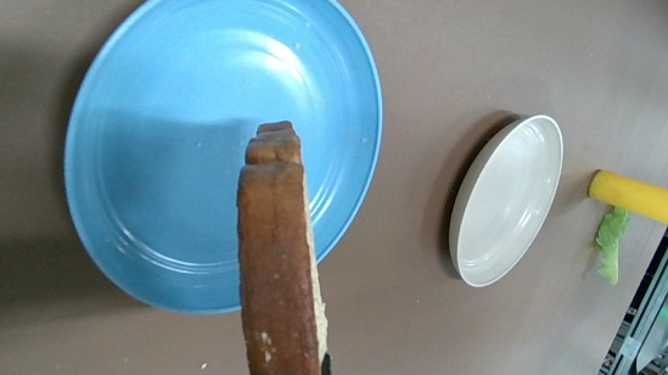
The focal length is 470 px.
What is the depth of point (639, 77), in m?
0.695
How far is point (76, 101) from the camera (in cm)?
19.8
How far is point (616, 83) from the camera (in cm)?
64.4
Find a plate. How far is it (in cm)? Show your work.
Location: (239, 48)
Endpoints: (74, 224), (369, 48)
Span in the image = √((369 − 74)² + (224 − 48)²) = 344 px
Physical span ≈ 19.0 cm
Distance = focal length × physical span ÷ span in the image = 470 × 19.0 ÷ 344 = 26.0 cm
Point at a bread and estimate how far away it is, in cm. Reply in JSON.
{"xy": [284, 322], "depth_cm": 11.3}
